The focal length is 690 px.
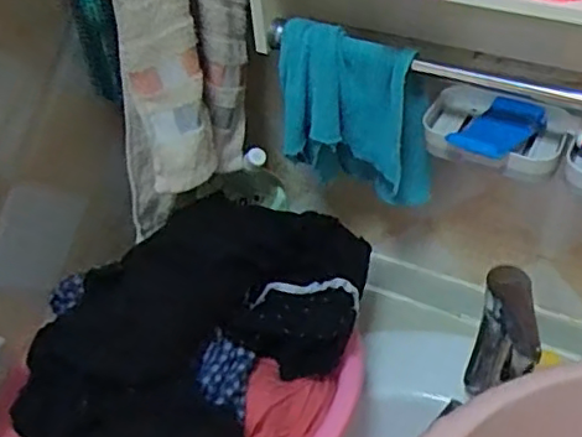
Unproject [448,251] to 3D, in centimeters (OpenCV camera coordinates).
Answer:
(19.4, 4.1, 83.7)

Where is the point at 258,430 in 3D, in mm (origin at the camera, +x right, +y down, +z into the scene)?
(-28, 190, 649)

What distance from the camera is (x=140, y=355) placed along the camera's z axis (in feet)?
2.12

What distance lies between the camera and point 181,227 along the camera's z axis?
0.68m

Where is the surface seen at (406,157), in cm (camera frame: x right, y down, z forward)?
(11.2, -5.9, 65.4)

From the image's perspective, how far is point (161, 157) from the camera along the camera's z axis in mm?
622

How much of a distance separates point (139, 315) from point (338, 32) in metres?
0.32

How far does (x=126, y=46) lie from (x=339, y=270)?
0.32 m

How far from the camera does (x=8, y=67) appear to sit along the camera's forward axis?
64.6 centimetres

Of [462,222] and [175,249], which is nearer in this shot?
[175,249]

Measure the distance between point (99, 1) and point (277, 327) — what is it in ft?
1.10

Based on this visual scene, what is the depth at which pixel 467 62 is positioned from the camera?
665mm

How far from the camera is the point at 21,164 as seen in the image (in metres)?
0.69

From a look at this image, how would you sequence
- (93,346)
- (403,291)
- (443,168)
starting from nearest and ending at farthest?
(93,346), (443,168), (403,291)

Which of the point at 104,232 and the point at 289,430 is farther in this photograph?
the point at 104,232

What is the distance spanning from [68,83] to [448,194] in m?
0.42

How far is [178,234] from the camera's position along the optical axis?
26.78 inches

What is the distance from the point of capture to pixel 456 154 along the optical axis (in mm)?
615

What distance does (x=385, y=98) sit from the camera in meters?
0.63

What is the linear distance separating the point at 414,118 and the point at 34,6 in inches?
14.39

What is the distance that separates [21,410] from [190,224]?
0.21 metres

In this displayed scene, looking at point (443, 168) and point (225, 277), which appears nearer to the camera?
point (225, 277)

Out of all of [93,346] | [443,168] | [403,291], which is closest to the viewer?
[93,346]
